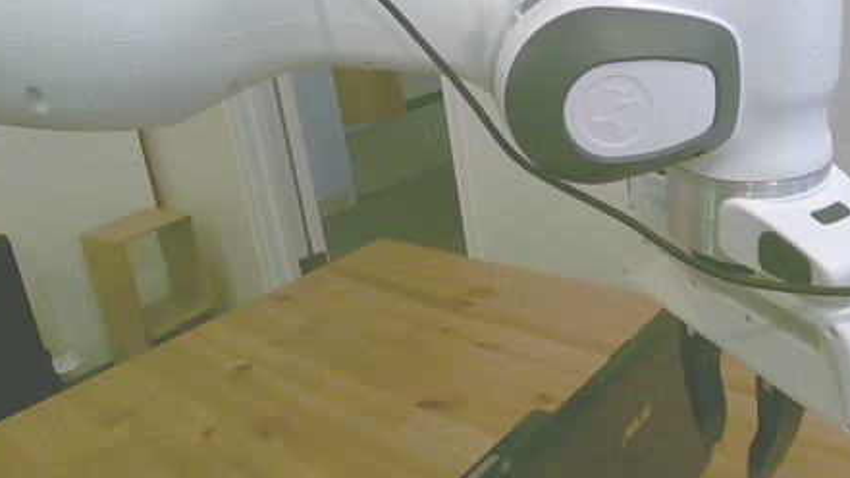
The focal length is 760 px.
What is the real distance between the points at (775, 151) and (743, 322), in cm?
11.0
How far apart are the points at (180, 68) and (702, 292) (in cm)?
31.0
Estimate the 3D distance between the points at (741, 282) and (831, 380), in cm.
6.9
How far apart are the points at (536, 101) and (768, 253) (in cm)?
13.8
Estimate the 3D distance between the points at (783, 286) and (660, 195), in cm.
11.6
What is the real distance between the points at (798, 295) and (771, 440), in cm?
12.1
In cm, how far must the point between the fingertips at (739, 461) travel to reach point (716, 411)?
3.3
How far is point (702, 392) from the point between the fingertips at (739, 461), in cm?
5.1
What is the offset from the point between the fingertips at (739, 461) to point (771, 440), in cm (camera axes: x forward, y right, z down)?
-5.4, 0.2, -3.4
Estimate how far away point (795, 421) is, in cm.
43.7
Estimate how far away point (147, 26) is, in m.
0.307
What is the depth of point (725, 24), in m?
0.343
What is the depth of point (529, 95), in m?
0.340
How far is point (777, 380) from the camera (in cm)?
41.2
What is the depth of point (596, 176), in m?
0.357
